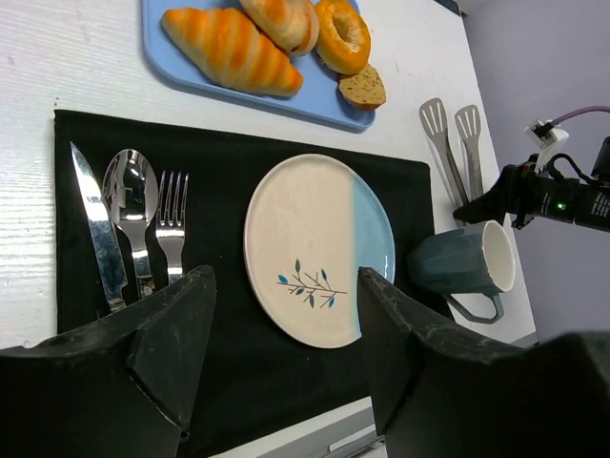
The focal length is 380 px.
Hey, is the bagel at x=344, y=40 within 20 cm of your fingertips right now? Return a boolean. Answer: False
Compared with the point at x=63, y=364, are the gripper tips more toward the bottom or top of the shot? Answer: Top
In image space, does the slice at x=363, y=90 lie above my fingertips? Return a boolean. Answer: True
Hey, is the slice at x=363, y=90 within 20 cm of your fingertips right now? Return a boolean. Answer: False
